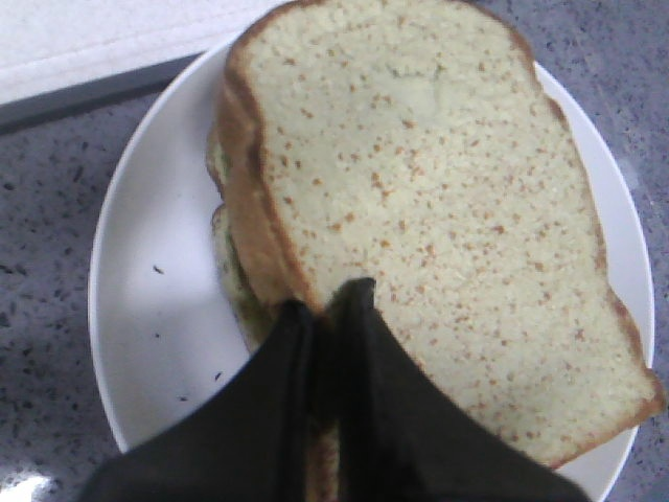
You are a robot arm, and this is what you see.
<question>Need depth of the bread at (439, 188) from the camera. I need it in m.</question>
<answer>0.135m</answer>
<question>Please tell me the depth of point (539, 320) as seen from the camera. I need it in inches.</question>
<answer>5.5in</answer>
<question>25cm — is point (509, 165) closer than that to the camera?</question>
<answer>yes</answer>
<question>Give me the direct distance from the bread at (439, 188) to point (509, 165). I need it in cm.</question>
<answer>2.4cm</answer>
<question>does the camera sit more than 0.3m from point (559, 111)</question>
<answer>no</answer>
